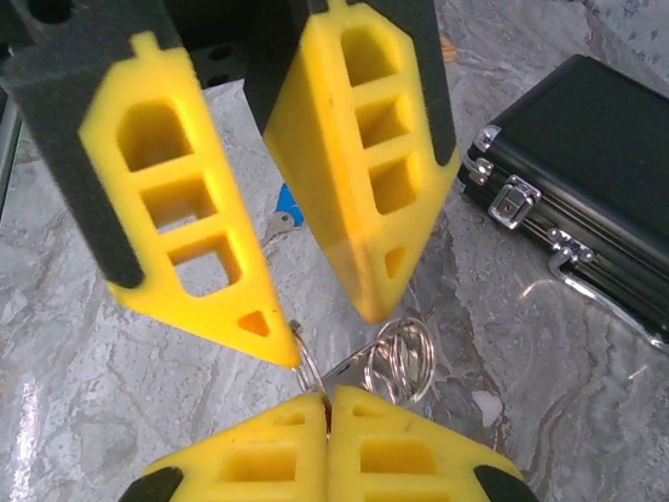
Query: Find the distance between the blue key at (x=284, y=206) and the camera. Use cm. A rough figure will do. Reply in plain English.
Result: 36 cm, roughly.
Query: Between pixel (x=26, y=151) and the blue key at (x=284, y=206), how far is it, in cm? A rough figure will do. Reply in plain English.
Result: Just about 20 cm.
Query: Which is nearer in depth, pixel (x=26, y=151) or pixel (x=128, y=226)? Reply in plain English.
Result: pixel (x=128, y=226)
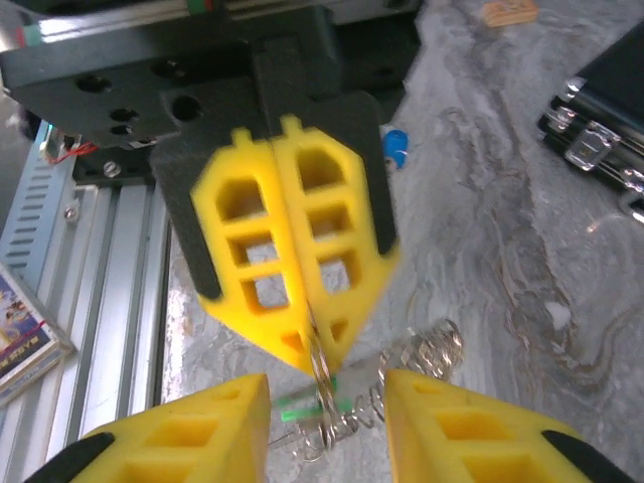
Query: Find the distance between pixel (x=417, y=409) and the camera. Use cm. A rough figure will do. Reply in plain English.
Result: 7 cm, roughly.
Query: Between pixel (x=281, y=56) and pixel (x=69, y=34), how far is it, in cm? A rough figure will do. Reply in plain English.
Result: Just about 5 cm.
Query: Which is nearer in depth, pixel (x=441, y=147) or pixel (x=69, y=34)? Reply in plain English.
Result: pixel (x=69, y=34)
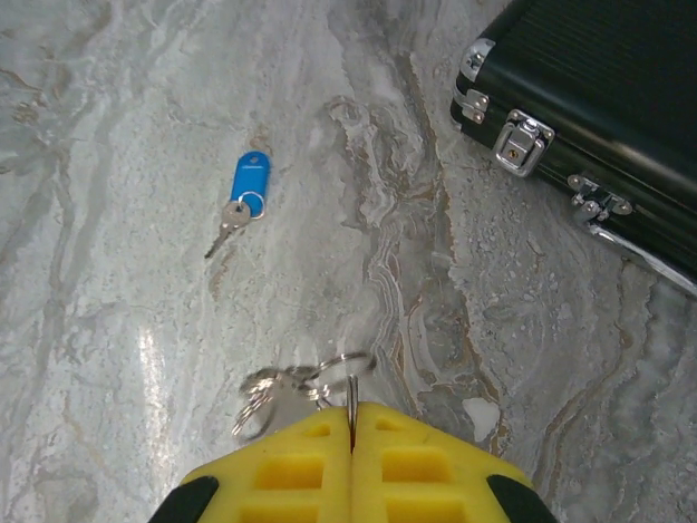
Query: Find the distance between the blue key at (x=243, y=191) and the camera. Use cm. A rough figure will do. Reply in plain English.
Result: 28 cm, roughly.
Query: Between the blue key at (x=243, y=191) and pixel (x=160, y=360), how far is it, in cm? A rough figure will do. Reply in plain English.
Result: Just about 11 cm.
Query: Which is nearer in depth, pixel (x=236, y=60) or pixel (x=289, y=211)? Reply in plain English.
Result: pixel (x=289, y=211)
